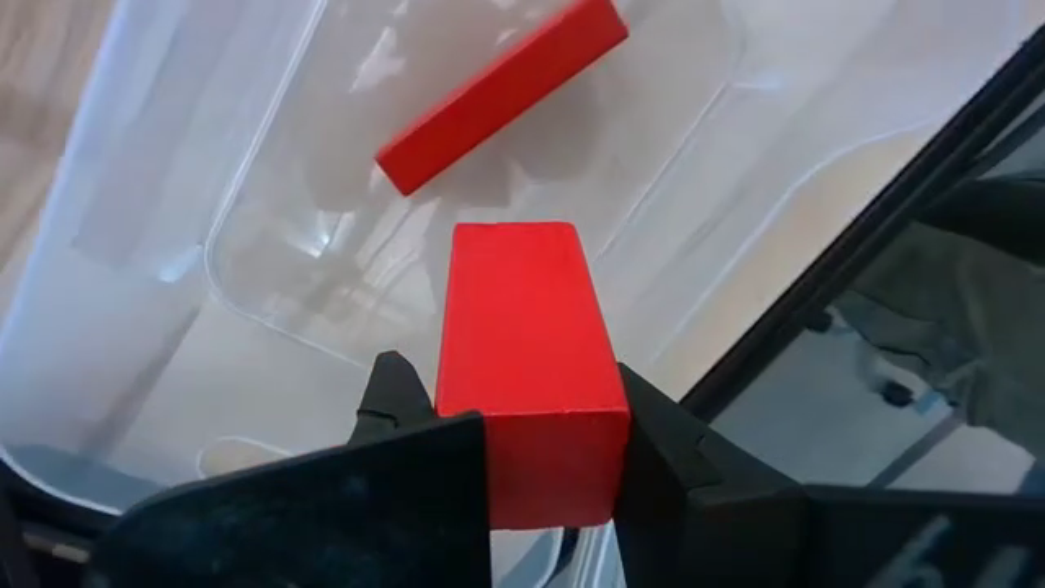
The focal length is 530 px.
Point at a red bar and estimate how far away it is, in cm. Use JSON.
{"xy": [585, 30], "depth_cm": 14.0}
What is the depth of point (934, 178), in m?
0.21
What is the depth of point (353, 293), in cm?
19.5
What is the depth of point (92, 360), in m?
0.19
